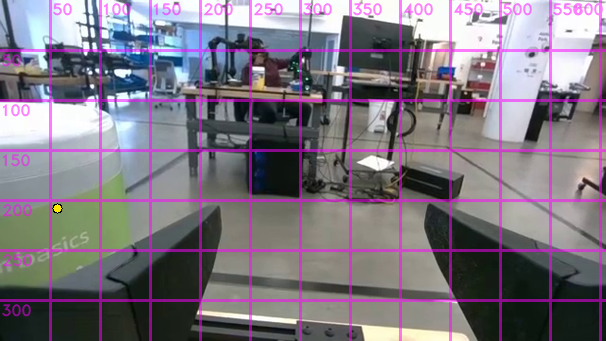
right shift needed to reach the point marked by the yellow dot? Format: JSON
{"estimate": false}
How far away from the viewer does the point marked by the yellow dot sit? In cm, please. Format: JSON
{"estimate_cm": 13.7}
